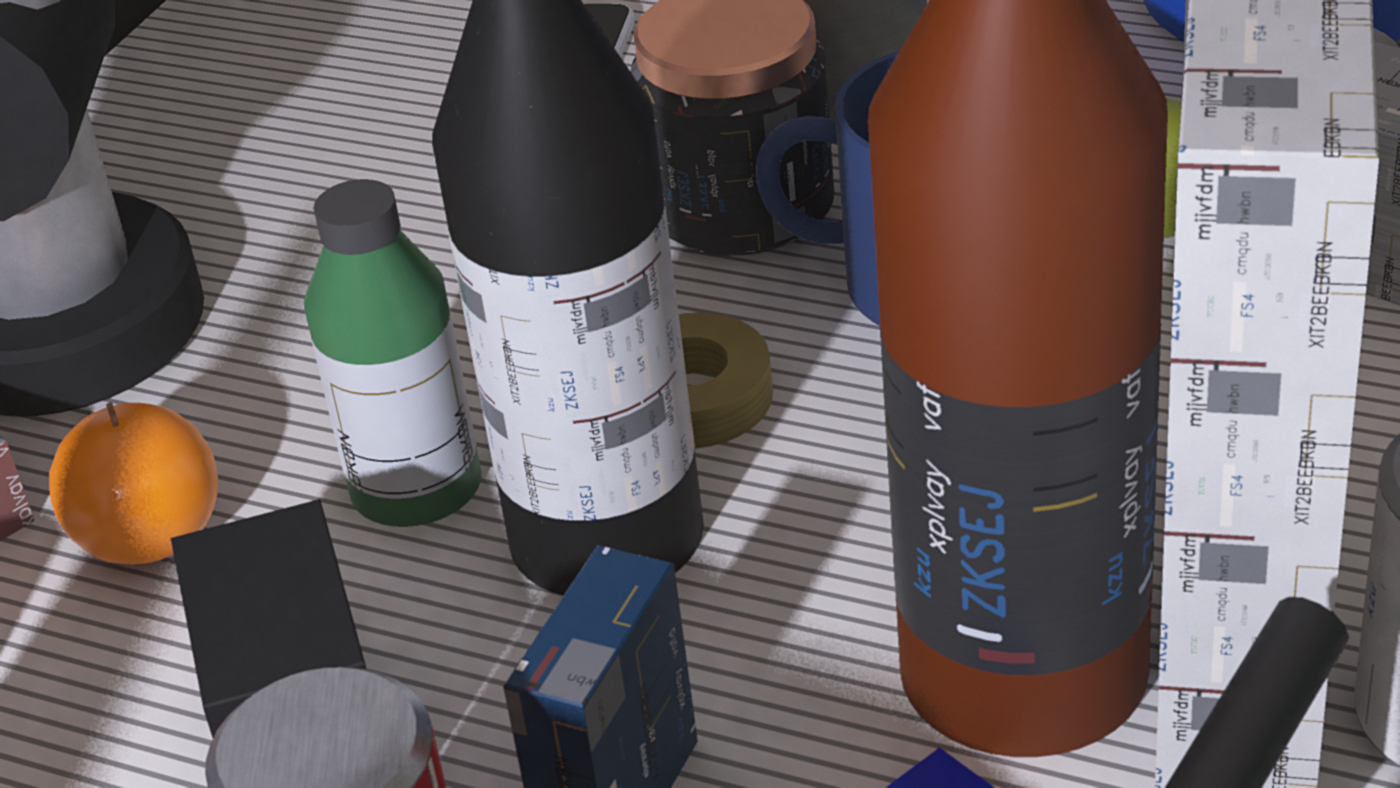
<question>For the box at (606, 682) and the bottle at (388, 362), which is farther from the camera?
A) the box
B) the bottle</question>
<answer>B)</answer>
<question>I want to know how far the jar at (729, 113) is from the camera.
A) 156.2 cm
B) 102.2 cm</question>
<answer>B)</answer>
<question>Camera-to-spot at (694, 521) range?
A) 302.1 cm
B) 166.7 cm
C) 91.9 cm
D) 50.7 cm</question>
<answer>C)</answer>
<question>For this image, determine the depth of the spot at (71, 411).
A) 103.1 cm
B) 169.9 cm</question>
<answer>A)</answer>
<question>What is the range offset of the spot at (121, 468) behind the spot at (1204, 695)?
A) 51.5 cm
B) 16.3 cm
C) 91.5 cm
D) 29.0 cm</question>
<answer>B)</answer>
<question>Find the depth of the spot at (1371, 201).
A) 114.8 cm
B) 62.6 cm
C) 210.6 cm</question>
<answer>B)</answer>
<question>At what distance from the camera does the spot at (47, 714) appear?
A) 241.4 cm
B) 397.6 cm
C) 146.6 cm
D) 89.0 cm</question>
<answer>D)</answer>
